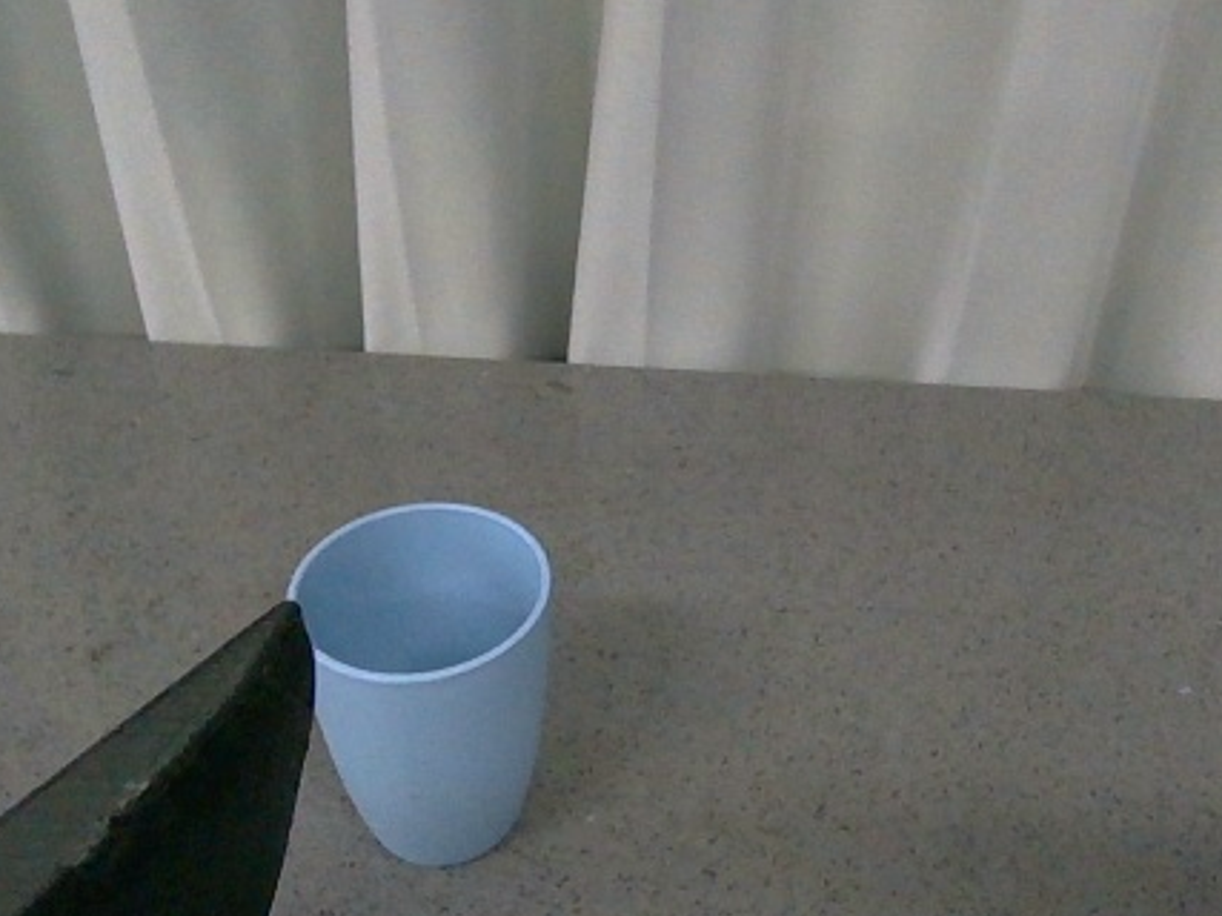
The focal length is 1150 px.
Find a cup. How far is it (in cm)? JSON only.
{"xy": [427, 599], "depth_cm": 39.2}
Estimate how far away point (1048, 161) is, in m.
0.57
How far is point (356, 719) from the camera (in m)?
0.32
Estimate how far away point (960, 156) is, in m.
0.59
